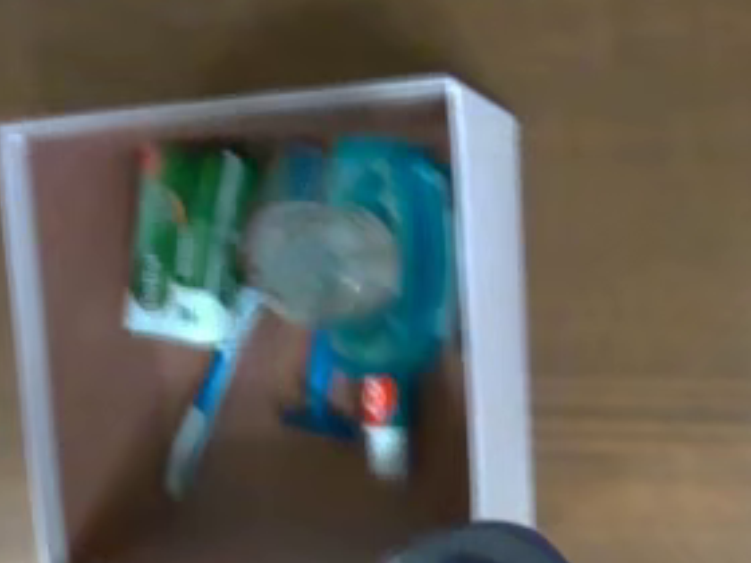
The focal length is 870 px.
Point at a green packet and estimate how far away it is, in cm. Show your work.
Pixel: (199, 178)
Opposite edges: (181, 340), (200, 146)
Span in the image = sqrt((200 - 181)**2 + (340 - 146)**2) = 195 px
Actual span ~ 8.8 cm
Depth = focal length * actual span / span in the image = 870 * 8.8 / 195 = 39.3 cm
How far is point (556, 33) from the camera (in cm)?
37.7
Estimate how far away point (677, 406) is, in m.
0.380
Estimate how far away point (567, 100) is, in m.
0.379
